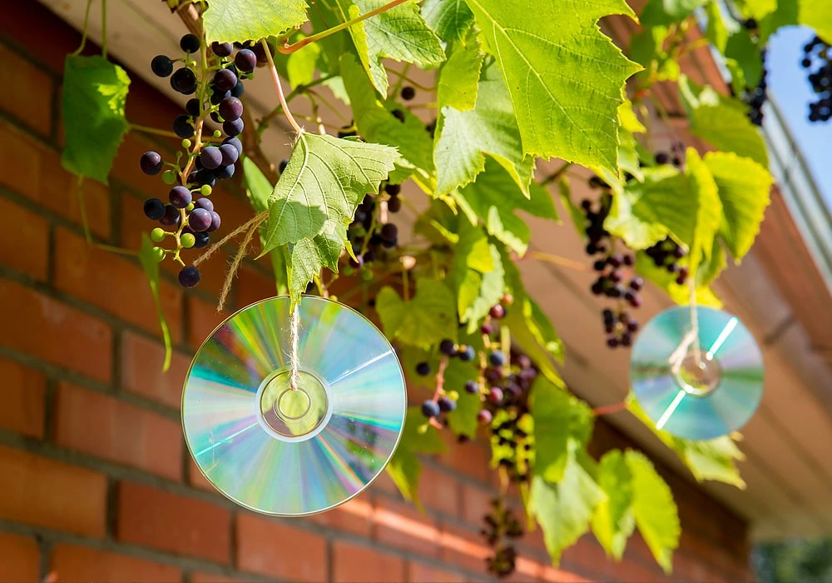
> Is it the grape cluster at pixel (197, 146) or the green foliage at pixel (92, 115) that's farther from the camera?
My answer is the green foliage.
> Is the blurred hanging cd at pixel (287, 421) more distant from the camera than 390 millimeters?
yes
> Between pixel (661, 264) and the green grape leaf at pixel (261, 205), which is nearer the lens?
It's the green grape leaf at pixel (261, 205).
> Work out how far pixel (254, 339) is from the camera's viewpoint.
828 millimeters from the camera.
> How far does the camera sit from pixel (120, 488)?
It's about 1157 millimeters away.
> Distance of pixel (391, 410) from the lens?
839 millimeters from the camera.
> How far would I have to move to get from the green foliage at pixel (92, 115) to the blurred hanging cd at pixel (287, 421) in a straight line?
Roughly 277 millimeters.
